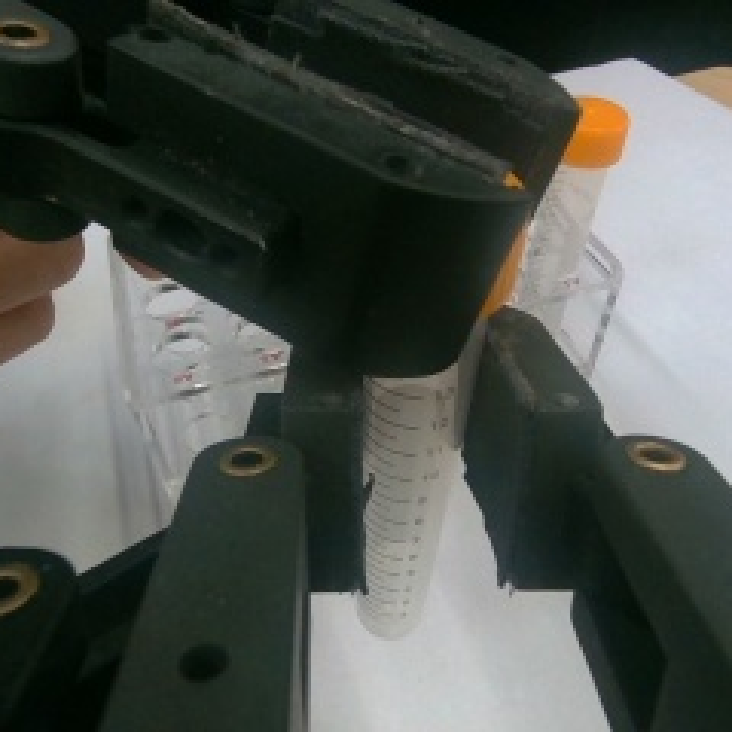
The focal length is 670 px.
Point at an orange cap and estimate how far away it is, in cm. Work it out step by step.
Location: (596, 144)
Edge pixels: (590, 166), (606, 98)
Apparent size = √((606 - 590)² + (166 - 98)²) = 70 px
Real size ≈ 1.9 cm
Distance from the camera = focal length × real size / apparent size = 670 × 1.9 / 70 = 18.2 cm
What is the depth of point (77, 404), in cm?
27.0
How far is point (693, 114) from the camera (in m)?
0.422
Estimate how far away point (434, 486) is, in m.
0.099
